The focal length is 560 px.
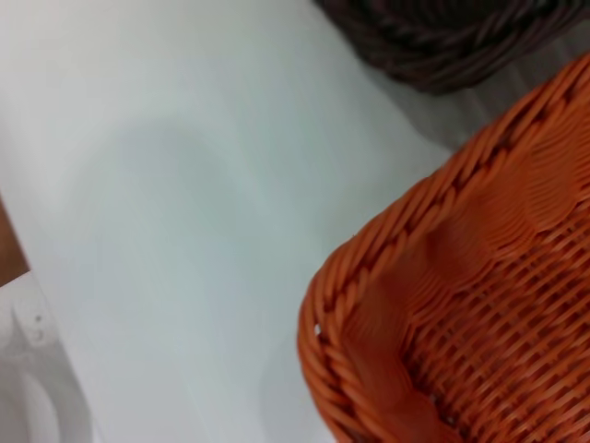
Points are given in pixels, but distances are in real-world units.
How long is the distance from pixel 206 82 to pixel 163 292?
11.0 centimetres

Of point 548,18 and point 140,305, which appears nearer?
point 548,18

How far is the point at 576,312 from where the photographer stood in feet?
0.760

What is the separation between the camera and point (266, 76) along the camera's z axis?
0.949 feet

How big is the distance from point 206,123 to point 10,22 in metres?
0.127

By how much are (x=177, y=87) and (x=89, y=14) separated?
0.218 feet

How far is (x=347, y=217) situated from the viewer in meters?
0.271

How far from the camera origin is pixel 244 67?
0.956 feet

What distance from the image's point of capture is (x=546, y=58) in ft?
0.914

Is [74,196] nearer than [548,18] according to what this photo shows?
No

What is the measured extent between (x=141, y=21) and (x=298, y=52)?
0.087 m

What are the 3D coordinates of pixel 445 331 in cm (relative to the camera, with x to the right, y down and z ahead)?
(6.1, 4.6, 23.5)

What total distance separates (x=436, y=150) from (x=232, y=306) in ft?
0.409

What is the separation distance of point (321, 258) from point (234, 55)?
11.7 cm

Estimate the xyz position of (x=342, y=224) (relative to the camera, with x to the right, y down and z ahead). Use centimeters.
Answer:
(2.0, 0.1, 27.1)

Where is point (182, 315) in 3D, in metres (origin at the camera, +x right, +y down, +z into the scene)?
(-0.056, 0.044, 0.267)

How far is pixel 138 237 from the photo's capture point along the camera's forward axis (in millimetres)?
277

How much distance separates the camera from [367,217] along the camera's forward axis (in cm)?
27.0

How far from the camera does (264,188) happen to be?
0.910 feet

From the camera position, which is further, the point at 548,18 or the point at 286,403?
the point at 286,403

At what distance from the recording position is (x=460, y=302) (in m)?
0.237
